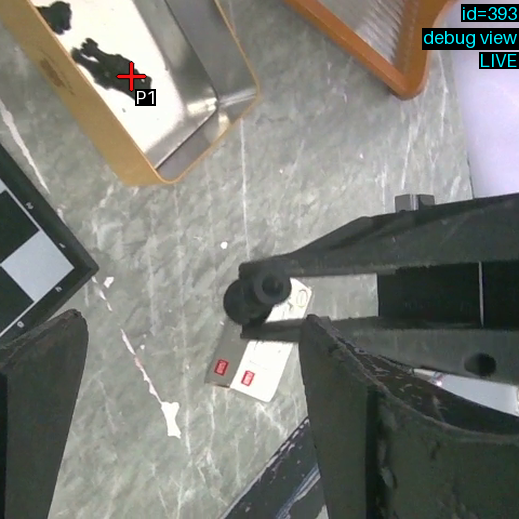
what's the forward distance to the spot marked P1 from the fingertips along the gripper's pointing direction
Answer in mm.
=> around 222 mm
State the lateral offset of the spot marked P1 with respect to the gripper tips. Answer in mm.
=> left 50 mm
